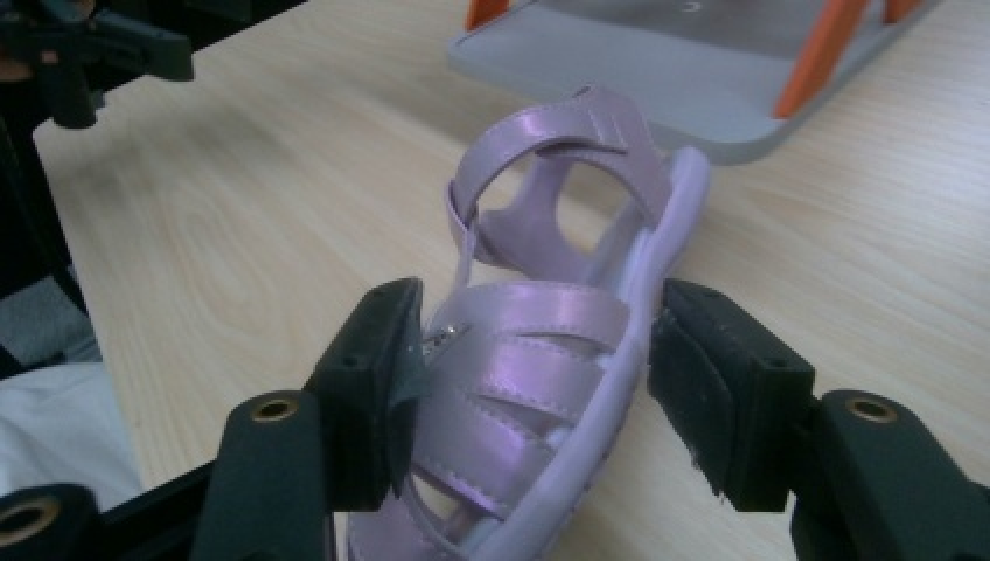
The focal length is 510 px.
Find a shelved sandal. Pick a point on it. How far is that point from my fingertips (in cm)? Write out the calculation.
Where the fingertips would meet: at (534, 310), depth ≈ 11.2 cm
Shelved sandal: at (538, 342), depth ≈ 8.9 cm
Ahead = object depth − fingertip depth = 8.9 − 11.2 = -2.3 cm
Right of the fingertips ≈ -0.1 cm
Down from the fingertips ≈ 0.4 cm
Distance = √(ahead² + right² + down²) = √((-2.3)² + (-0.1)² + 0.4²) = 2.3 cm
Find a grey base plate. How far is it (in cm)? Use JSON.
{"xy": [696, 54], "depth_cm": 28.8}
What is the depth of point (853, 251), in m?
0.188
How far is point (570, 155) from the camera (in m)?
0.122
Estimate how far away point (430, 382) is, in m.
0.090
